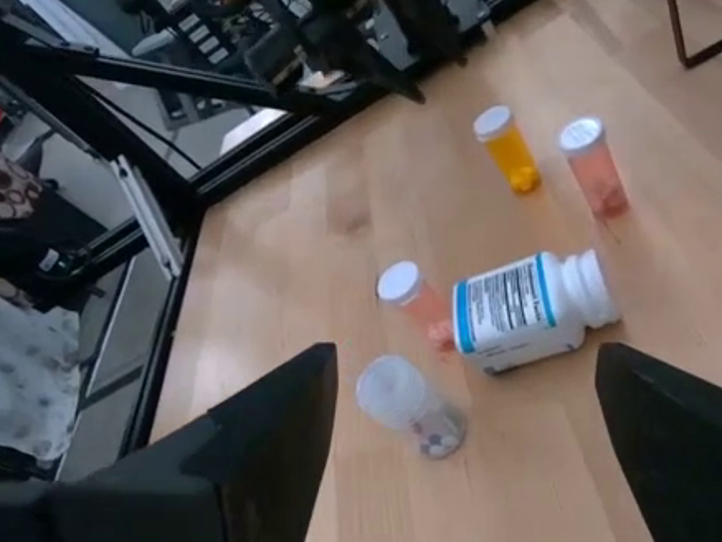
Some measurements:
If you index the photo as a matrix with rows counted from the top, does the pink bottle at (584, 141) sit in an earlier row than the white bottle at (527, 306)? -> yes
Sideways bump of the pink bottle at (584, 141) with the gripper: leading edge is left or right, camera view? -> right
If you spun the picture half a turn, which of the pink bottle at (584, 141) or the white bottle at (527, 306) would sit lower in the frame? -> the pink bottle
